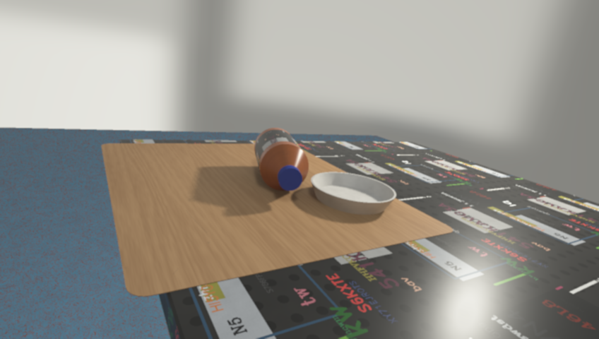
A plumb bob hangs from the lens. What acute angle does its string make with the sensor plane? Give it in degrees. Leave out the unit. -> 17
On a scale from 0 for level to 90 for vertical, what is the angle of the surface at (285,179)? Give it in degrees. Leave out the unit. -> 90
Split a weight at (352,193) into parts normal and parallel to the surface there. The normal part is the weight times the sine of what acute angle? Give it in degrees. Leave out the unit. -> 90
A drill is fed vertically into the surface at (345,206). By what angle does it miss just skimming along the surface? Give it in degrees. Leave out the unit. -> 26
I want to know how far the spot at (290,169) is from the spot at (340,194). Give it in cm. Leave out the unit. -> 10.4
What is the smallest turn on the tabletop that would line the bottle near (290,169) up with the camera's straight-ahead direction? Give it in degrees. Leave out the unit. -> 14
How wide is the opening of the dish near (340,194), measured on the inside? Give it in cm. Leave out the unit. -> 11.4
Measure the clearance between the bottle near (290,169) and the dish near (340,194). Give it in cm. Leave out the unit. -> 0.8
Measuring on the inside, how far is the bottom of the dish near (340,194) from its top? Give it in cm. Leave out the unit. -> 1.8
